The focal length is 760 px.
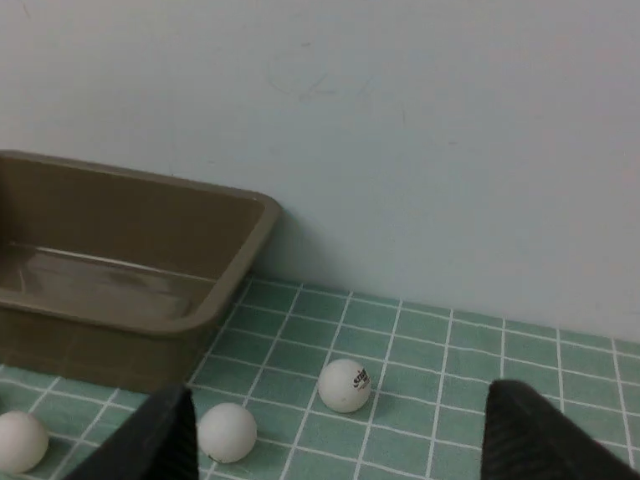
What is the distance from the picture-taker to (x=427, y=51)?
0.602m

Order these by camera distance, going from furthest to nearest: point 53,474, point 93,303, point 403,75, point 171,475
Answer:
point 93,303 > point 403,75 > point 53,474 > point 171,475

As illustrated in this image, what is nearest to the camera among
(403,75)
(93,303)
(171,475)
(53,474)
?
(171,475)

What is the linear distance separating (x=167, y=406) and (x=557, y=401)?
0.554m

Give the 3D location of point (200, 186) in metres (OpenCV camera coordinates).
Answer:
(-0.107, -0.048, 0.679)

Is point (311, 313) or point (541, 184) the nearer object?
point (541, 184)

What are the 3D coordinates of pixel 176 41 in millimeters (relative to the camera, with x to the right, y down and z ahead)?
(-122, -168, 643)

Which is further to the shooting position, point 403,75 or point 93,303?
point 93,303

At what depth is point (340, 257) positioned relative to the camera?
0.711 m

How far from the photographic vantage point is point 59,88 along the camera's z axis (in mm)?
688

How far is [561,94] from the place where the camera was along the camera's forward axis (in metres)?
0.597

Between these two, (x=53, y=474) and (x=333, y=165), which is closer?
(x=53, y=474)

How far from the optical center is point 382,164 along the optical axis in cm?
65.6

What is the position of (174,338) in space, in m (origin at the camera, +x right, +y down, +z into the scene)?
(-0.100, 0.067, 0.519)

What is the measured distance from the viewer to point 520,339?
676mm

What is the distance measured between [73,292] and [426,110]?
1.144ft

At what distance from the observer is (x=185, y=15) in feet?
2.068

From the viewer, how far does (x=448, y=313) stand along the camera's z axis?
2.313ft

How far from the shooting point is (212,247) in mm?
695

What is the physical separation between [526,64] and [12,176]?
1.546 feet

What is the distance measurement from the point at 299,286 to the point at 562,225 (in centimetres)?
24.5

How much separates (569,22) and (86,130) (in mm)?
429

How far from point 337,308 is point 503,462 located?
589mm
